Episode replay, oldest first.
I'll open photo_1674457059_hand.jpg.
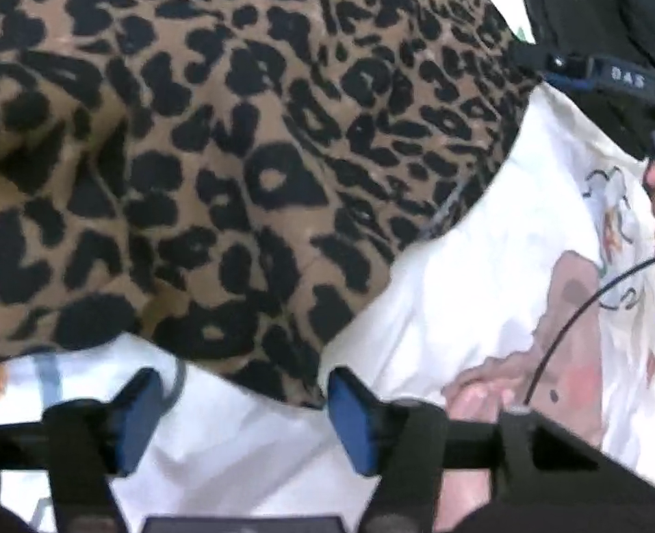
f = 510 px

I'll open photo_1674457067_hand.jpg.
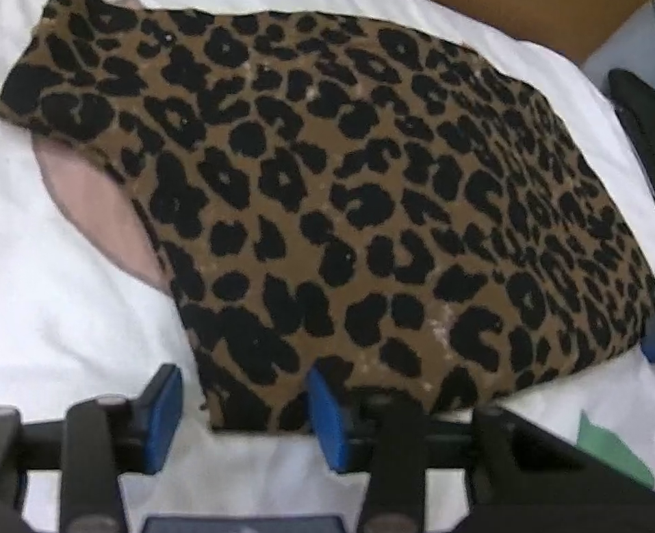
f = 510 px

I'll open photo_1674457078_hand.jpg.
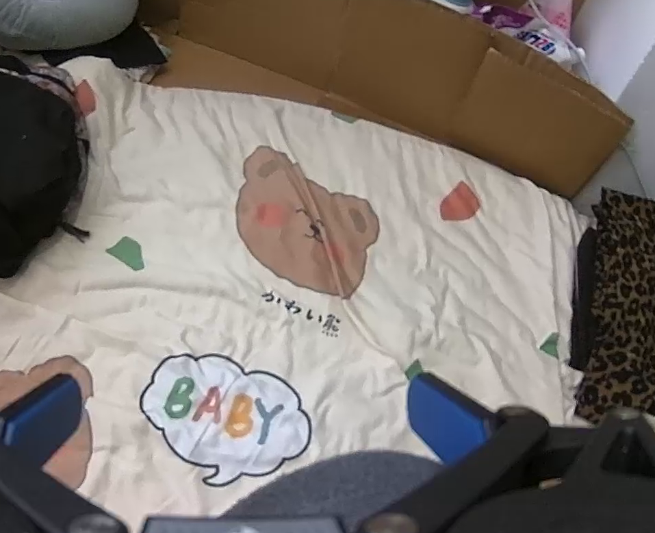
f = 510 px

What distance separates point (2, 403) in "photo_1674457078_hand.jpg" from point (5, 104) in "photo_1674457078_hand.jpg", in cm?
About 34.9 cm apart.
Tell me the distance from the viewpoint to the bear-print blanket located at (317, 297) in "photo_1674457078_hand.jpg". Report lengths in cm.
58.7 cm or so.
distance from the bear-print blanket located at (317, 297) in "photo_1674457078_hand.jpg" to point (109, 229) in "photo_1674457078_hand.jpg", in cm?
About 26.7 cm apart.
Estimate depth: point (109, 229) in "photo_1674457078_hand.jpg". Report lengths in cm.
Looks like 57.3 cm.
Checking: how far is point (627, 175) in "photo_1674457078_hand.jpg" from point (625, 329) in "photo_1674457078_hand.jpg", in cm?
About 25.0 cm.
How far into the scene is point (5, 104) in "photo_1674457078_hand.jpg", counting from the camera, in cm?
Close to 48.3 cm.
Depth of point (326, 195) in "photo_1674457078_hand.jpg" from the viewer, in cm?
It's about 66.0 cm away.
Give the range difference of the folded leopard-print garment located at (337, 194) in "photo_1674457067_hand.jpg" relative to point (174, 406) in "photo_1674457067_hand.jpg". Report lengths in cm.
About 7.0 cm further away.
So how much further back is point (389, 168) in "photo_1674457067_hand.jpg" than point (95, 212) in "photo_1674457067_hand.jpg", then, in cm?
Roughly 3.7 cm.
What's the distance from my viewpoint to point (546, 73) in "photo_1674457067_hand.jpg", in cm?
Somewhere near 40.6 cm.
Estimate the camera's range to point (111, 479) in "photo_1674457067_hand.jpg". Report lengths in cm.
That's 6.7 cm.
